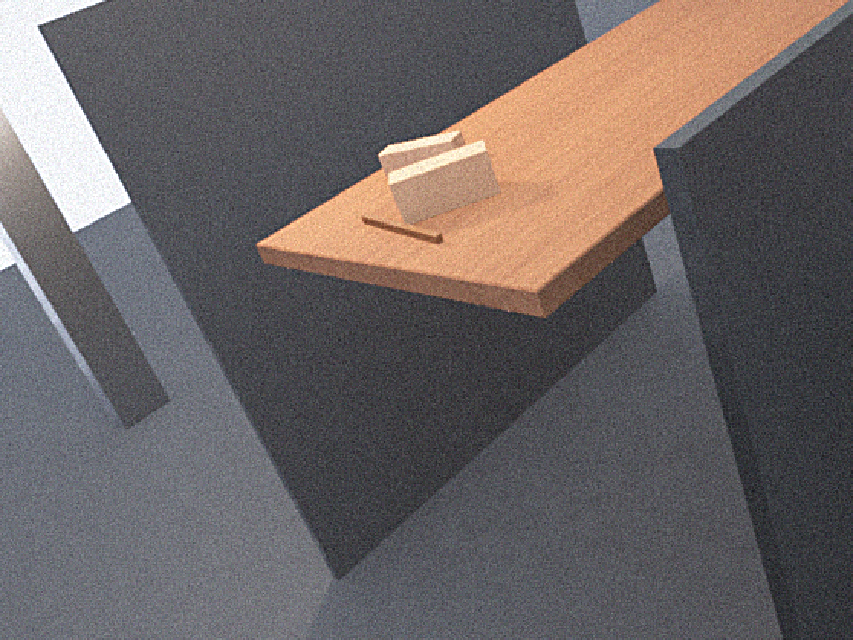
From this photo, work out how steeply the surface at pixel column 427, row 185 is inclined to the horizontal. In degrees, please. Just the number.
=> 90
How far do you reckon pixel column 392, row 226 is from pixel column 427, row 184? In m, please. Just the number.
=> 0.064
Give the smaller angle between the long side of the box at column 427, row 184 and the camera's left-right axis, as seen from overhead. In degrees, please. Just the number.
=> 2
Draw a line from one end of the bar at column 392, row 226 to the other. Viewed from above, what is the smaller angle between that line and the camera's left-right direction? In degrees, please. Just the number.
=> 57
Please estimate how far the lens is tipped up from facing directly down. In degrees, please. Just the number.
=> 65
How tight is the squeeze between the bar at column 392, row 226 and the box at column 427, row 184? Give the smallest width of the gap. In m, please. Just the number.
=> 0.006
